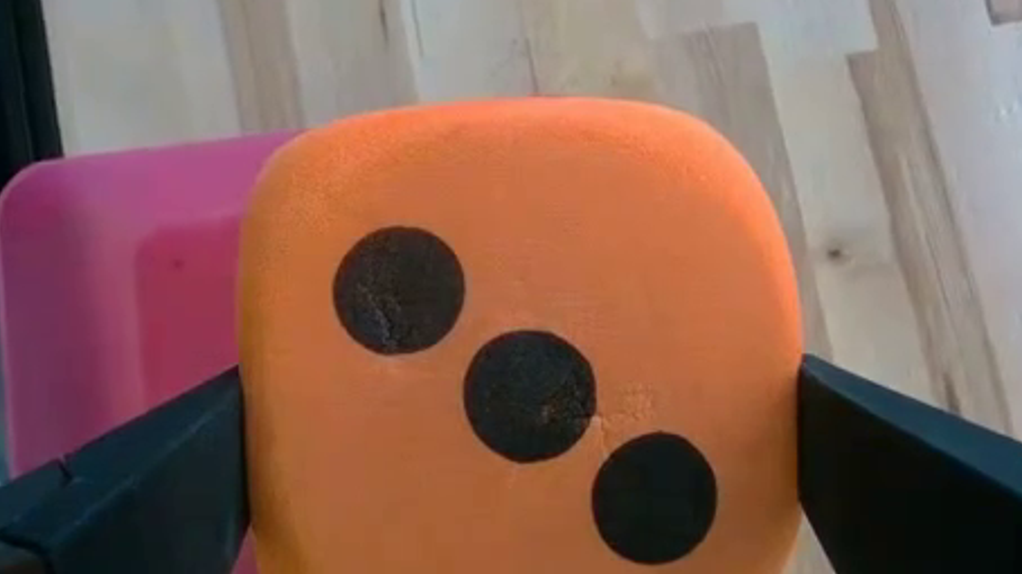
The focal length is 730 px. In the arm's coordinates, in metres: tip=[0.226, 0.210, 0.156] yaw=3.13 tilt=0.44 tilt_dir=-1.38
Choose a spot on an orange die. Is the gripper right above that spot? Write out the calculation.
Orange die: at (518, 383)
Spot straight below the gripper: (540, 400)
Gap right in the image ≈ -0.002 m
Gap up in the image ≈ 0.003 m
Image right, in the arm's axes = (cos(yaw), sin(yaw)) = (cos(3.13), sin(3.13)) = (-1.000, 0.012)
Image up, in the arm's axes = (-sin(yaw), cos(yaw)) = (-0.012, -1.000)
Move = gap right × image right + gap up × image up = -0.002 × (-1.000, 0.012) + 0.003 × (-0.012, -1.000) = (0.002, -0.003) m
New position = tip + move = (0.226, 0.210) + (0.002, -0.003) = (0.228, 0.207) m
Length of the move = √(0.002² + (-0.003)²) = 0.004 m
Lined up (within 0.02 m)? 0.004 < 0.02, so yes
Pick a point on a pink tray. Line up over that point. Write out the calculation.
Pink tray: at (122, 293)
Spot straight below the gripper: (540, 400)
Gap right in the image ≈ -0.154 m
Gap up in the image ≈ 0.023 m
Image right, in the arm's axes = (cos(yaw), sin(yaw)) = (cos(3.13), sin(3.13)) = (-1.000, 0.012)
Image up, in the arm's axes = (-sin(yaw), cos(yaw)) = (-0.012, -1.000)
Move = gap right × image right + gap up × image up = -0.154 × (-1.000, 0.012) + 0.023 × (-0.012, -1.000) = (0.154, -0.025) m
New position = tip + move = (0.226, 0.210) + (0.154, -0.025) = (0.380, 0.185) m
Length of the move = √(0.154² + (-0.025)²) = 0.156 m
Lined up to begin with (within 0.02 m)? 0.156 ≥ 0.02, so no
